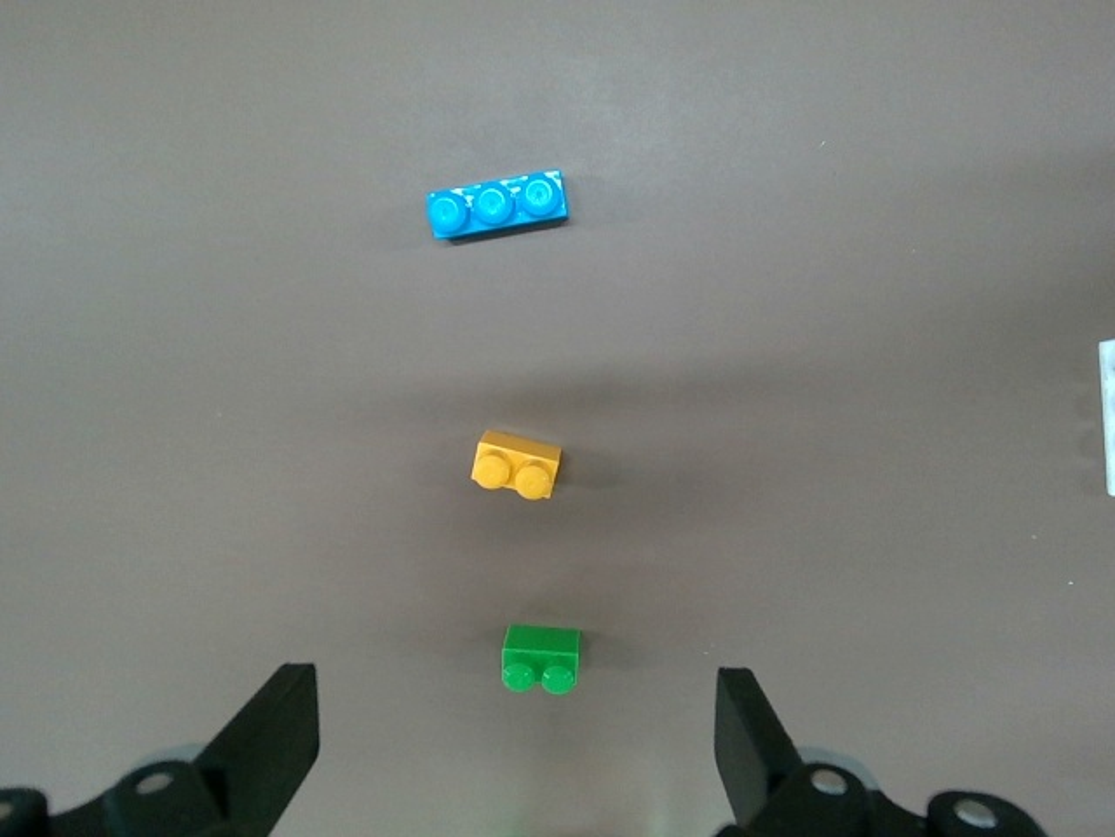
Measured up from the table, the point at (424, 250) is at 0cm.
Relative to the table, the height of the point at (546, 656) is 3cm.
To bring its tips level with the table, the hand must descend 38cm.
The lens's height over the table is 52cm.
